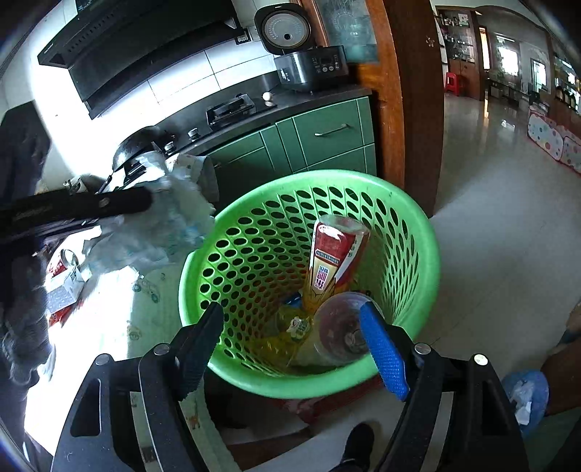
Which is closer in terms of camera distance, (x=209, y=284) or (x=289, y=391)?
(x=289, y=391)

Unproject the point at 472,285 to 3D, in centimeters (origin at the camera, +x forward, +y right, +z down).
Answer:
(79.7, 88.1, 18.4)

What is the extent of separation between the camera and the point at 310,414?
0.494 meters

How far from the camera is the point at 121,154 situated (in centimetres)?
71.3

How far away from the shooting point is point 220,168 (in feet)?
2.332

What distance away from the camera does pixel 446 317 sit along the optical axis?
76.2 cm

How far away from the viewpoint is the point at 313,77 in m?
0.667

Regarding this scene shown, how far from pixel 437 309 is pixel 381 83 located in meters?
0.960

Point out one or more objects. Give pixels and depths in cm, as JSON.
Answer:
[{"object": "bottle", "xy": [328, 261], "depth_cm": 28.0}]

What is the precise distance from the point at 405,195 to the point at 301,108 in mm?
616

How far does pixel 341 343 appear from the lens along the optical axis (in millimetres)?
263

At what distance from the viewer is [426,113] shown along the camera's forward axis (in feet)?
2.140

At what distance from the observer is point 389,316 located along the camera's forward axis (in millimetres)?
273

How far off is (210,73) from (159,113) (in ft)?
1.122

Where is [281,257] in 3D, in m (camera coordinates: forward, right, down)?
(0.378, -0.014, 0.018)

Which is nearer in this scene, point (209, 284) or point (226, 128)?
point (209, 284)

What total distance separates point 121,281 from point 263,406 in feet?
2.577

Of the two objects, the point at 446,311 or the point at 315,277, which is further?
the point at 446,311
